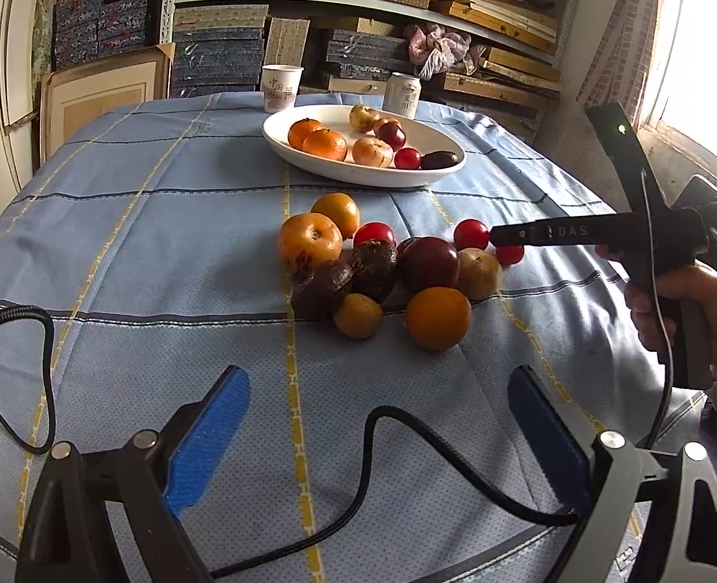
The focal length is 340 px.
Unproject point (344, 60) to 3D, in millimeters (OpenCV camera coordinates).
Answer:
(-71, -961, 1177)

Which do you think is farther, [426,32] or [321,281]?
[426,32]

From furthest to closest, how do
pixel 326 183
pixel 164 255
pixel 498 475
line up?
pixel 326 183 > pixel 164 255 > pixel 498 475

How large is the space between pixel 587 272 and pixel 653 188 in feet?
0.527

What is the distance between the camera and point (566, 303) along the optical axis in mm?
254

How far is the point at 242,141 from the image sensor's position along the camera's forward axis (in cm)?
40.3

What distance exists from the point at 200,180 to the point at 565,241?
33.6cm

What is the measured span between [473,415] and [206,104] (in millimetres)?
651

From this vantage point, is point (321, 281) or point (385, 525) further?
point (321, 281)

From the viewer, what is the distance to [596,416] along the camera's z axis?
161 mm

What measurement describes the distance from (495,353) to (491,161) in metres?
0.416

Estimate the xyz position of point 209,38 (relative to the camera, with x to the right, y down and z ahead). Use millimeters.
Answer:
(-621, -997, 974)

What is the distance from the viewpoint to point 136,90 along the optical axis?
3.039 ft

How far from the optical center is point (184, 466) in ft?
0.223

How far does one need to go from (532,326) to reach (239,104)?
602mm

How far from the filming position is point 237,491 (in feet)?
0.402

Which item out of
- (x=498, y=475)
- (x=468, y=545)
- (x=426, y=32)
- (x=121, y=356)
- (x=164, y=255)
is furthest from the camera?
(x=426, y=32)

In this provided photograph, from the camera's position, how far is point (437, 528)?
0.378 ft

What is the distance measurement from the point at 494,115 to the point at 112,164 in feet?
5.336

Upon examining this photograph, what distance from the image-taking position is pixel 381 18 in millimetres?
1149

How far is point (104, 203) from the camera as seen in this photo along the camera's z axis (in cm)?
26.1

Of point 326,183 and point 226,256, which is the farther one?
point 326,183

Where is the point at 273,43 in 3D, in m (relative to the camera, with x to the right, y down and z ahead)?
(-0.365, -1.004, 1.081)
